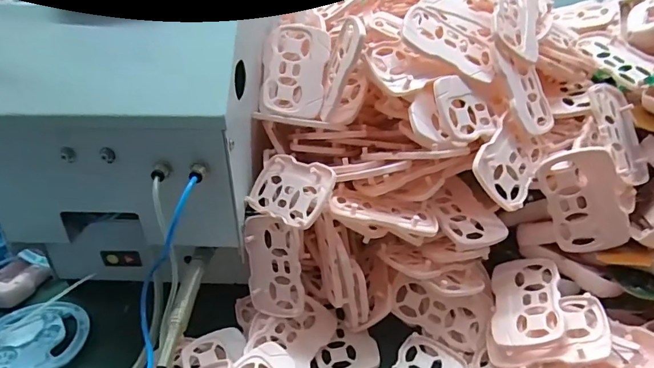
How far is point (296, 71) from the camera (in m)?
0.401
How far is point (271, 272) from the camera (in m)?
0.378
